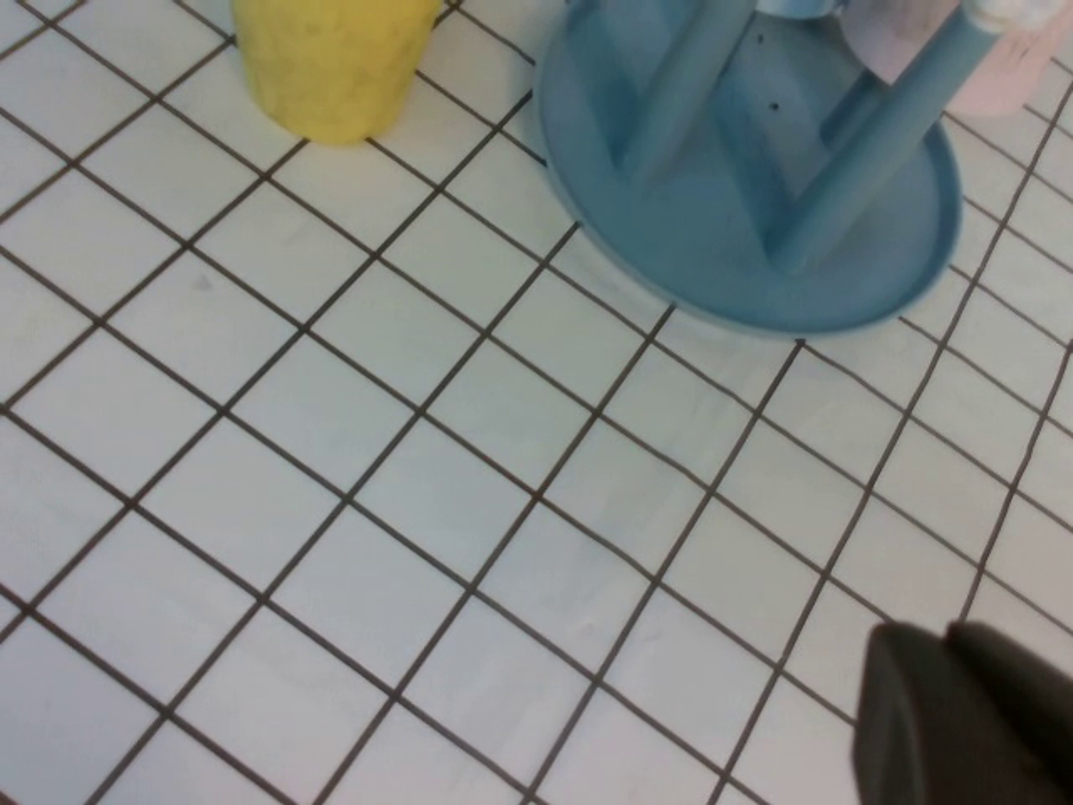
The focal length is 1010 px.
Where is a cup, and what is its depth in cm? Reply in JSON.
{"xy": [334, 59], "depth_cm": 33.6}
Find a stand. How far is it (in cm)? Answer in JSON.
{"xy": [755, 186], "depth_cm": 42.3}
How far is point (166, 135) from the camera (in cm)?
36.3
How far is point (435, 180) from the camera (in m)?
0.385
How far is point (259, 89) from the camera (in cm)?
36.8
